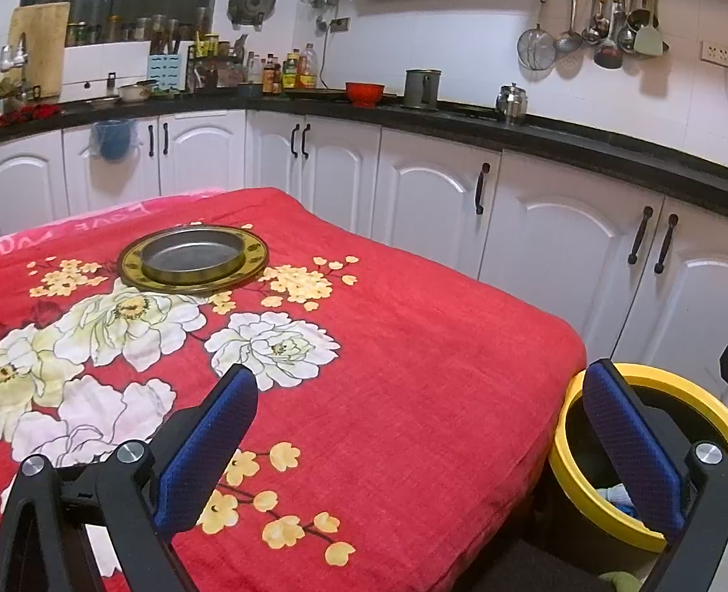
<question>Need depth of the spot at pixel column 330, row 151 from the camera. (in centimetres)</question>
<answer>It's roughly 126.7 cm from the lens.</answer>
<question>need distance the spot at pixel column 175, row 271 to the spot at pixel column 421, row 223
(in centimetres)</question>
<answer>My estimate is 78.8 cm.</answer>
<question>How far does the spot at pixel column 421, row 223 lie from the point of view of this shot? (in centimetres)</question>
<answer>Around 107.9 cm.</answer>
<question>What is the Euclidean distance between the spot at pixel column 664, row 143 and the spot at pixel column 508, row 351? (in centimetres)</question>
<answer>~112.5 cm</answer>
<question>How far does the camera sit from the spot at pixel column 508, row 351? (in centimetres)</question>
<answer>Roughly 36.4 cm from the viewpoint.</answer>
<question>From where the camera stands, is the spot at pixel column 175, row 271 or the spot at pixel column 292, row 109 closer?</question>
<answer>Going with the spot at pixel column 175, row 271.</answer>
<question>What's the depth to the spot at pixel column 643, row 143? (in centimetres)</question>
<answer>Looks like 98.4 cm.</answer>
